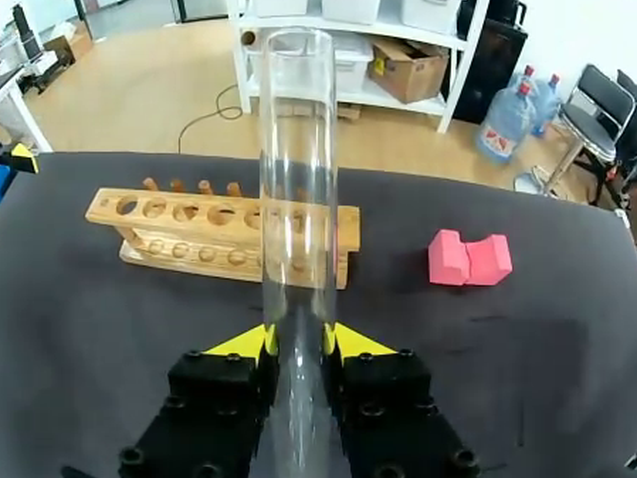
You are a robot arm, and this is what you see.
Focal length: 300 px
Q1. Using depth, how far is the point at (82, 187) from the point at (234, 321)? Roughly is fine.
A1. Around 30cm, point to point.

Q2. Depth estimate for the point at (112, 260), please. Roughly is fine.
A2. 28cm from the camera.

Q3. Check if the point at (234, 321) is closer to camera than the point at (82, 187).
A3. Yes

Q4. What's the distance from my viewpoint to the point at (363, 107)? Roughly is fine.
A4. Close to 164cm.

